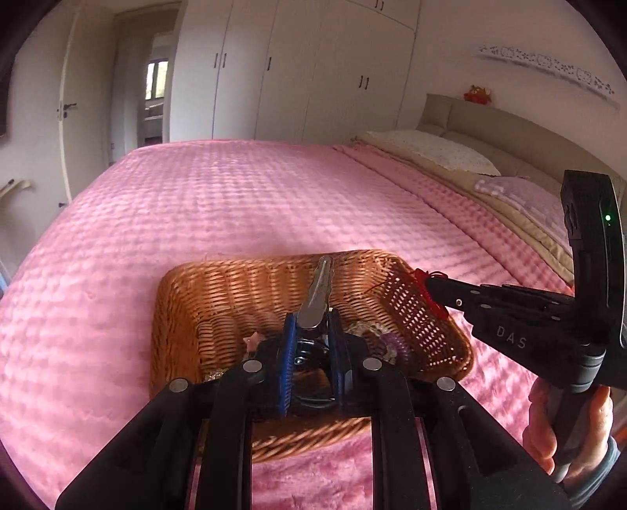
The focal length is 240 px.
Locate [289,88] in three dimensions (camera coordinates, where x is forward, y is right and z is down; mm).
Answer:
(1590, -199, -1384)

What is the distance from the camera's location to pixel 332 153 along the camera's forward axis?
1.156 meters

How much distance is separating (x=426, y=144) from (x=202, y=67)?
1658 millimetres

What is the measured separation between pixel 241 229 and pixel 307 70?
1870 mm

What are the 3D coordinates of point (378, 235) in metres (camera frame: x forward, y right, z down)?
(0.486, 0.135, -0.049)

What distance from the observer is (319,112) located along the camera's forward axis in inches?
71.30

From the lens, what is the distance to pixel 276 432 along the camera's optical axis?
12.6cm

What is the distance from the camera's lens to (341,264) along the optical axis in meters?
0.296

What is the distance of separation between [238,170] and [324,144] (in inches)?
61.72

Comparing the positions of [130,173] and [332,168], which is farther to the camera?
[332,168]

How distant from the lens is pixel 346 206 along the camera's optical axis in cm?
57.8

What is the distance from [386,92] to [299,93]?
0.867 metres

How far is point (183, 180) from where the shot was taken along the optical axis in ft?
1.840

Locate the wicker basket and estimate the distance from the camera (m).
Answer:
[220, 298], 0.253 m

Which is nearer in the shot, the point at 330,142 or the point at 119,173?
the point at 119,173

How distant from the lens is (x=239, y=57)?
128.5 centimetres

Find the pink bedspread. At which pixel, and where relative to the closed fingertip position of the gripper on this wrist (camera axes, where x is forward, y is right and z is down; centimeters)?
[235, 204], offset (35.4, -16.5, -15.2)

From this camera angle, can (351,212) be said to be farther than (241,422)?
Yes

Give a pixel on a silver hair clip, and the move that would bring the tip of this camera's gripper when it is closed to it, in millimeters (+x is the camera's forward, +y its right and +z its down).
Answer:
(318,292), offset (6, 3, -16)

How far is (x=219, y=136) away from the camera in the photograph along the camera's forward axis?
64.68 inches
